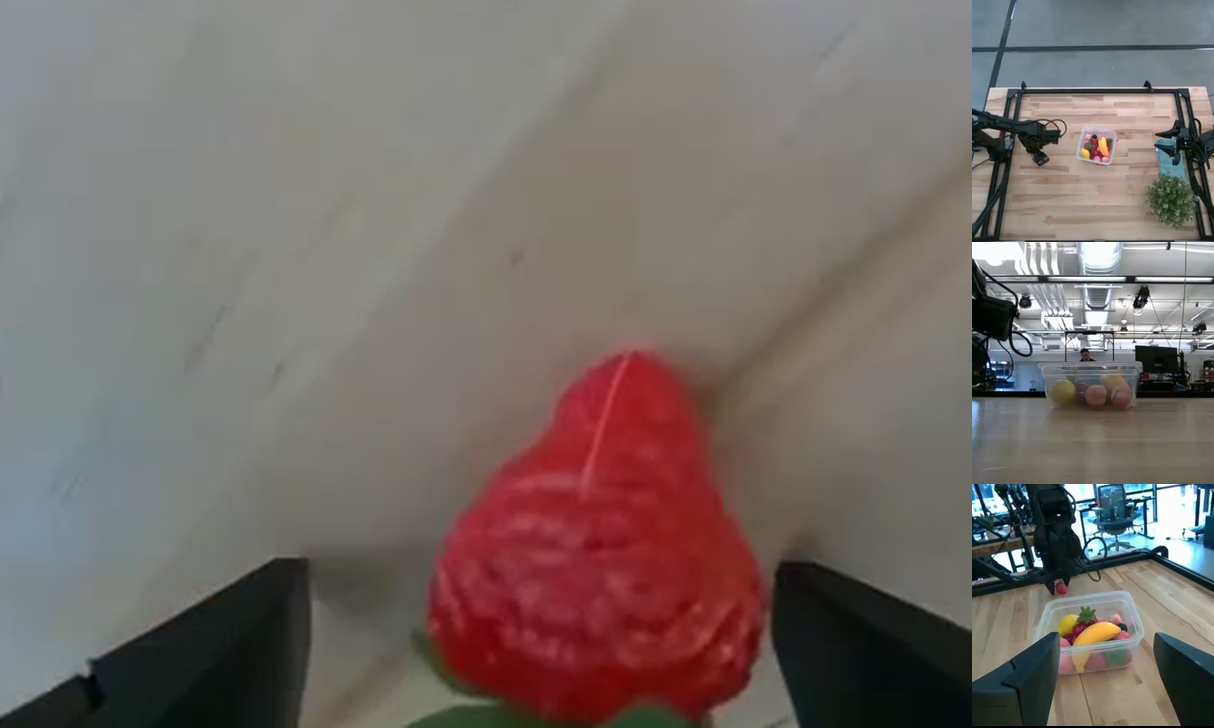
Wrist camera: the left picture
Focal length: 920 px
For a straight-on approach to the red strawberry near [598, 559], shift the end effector zero centimetres right and two centimetres up.
